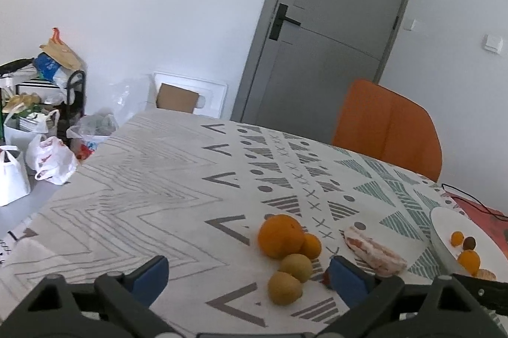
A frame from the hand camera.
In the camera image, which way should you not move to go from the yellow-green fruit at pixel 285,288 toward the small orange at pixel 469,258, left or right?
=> left
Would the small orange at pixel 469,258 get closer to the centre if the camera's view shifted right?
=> yes
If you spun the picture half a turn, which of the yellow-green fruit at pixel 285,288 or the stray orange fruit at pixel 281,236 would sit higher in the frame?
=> the yellow-green fruit
